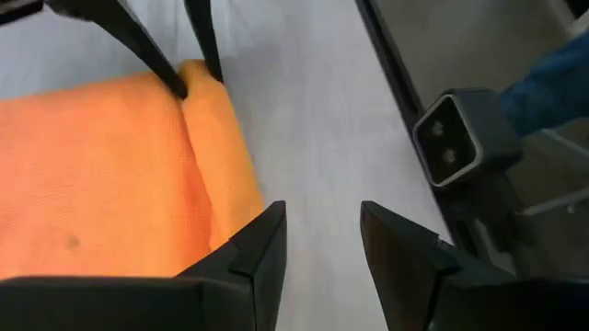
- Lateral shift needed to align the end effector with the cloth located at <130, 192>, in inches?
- My estimate is 4.3 inches left.
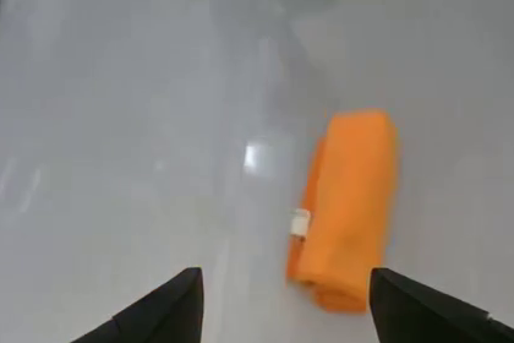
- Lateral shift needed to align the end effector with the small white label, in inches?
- My estimate is 1.0 inches right.
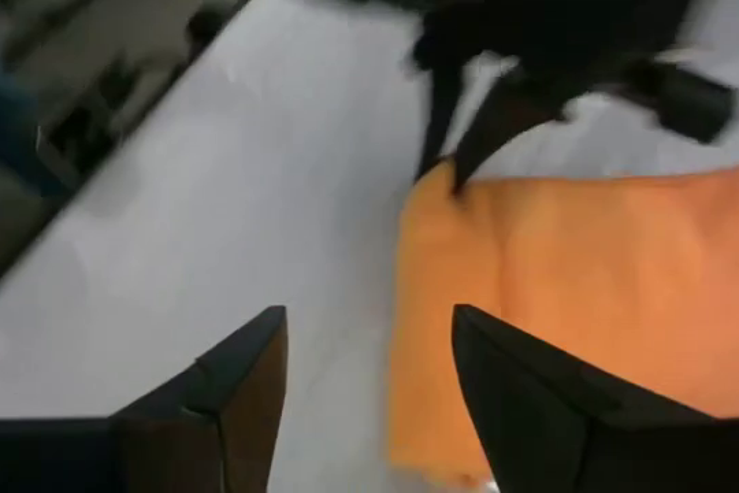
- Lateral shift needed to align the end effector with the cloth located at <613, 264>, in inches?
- My estimate is 5.4 inches right.
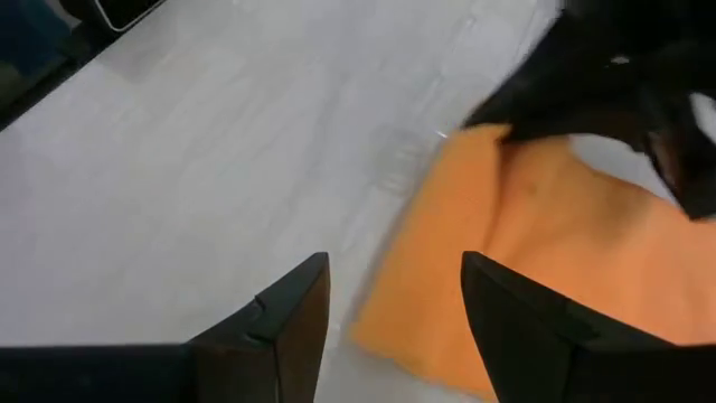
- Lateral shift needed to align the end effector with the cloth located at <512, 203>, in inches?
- My estimate is 3.0 inches right.
